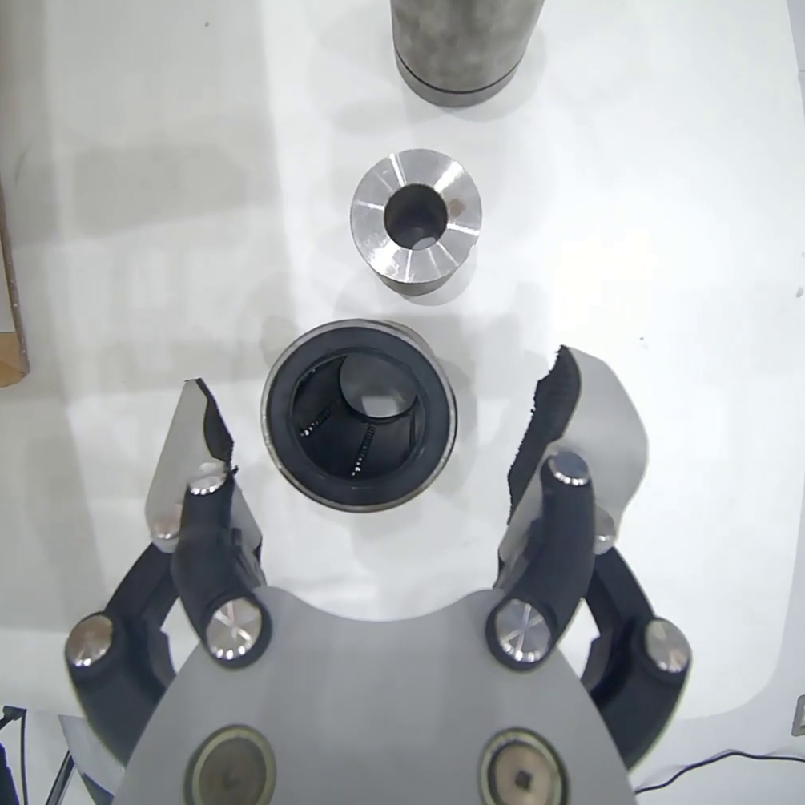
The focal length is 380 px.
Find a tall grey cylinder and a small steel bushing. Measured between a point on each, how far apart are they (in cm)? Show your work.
Tall grey cylinder: at (469, 33), depth ≈ 10.8 cm
Small steel bushing: at (414, 231), depth ≈ 11.3 cm
Gap across the image ≈ 6.2 cm
Depth gap = 11.3 − 10.8 = 0.5 cm
Distance = √(gap across the image² + depth gap²) = √(6.2² + 0.5²) = 6.2 cm
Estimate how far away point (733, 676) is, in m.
0.167
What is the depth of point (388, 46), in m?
0.149
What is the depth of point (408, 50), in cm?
12.9
